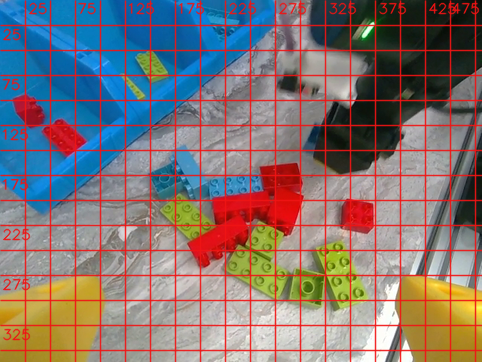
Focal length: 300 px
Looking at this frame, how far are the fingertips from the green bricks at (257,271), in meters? around 0.226 meters
